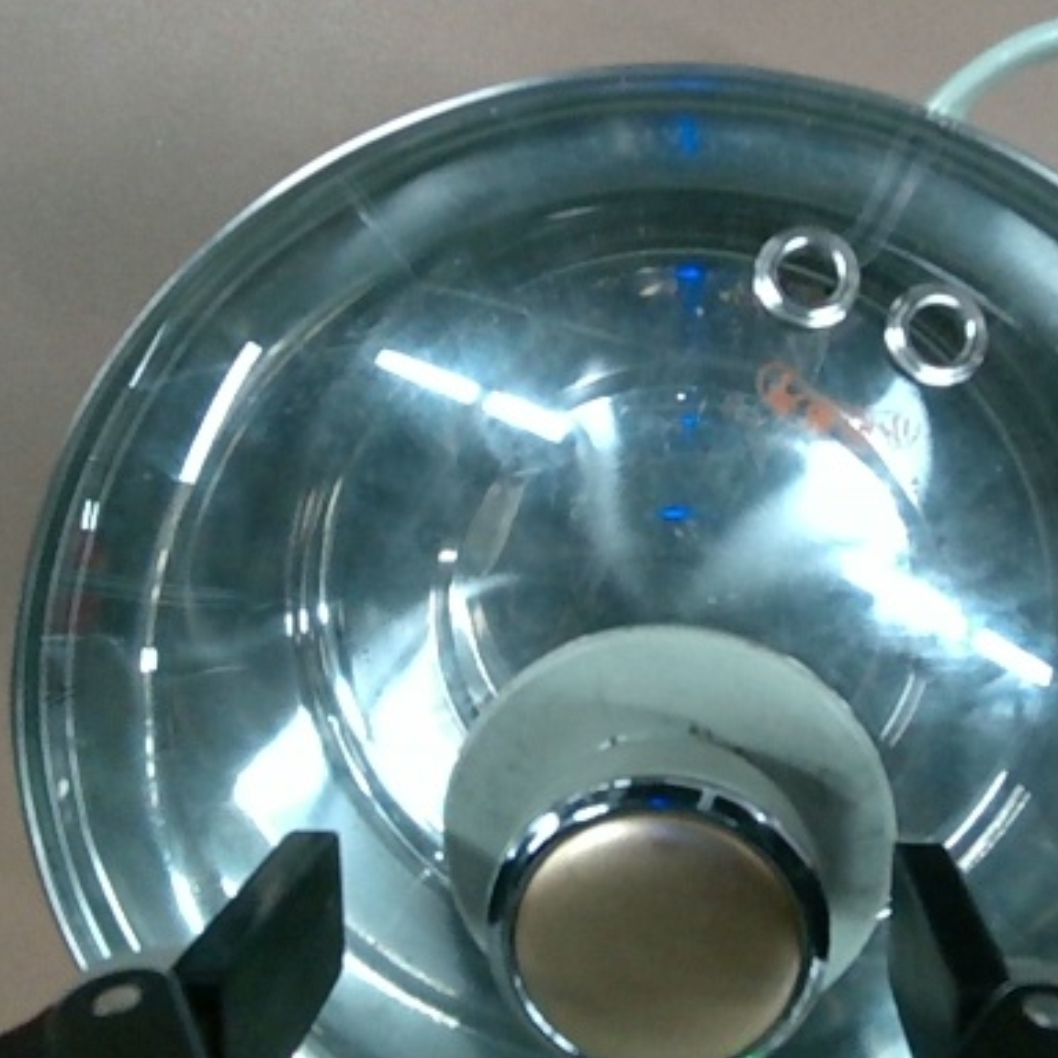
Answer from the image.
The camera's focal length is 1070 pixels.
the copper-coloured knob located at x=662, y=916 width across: 3.7 cm.
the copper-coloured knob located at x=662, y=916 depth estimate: 13.3 cm.
